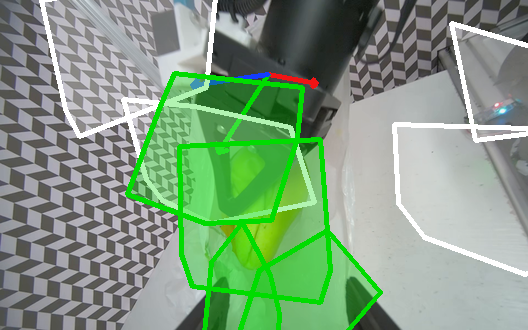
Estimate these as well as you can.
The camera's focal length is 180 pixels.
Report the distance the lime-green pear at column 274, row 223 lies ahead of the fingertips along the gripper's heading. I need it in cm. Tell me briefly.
Something like 4.5 centimeters.
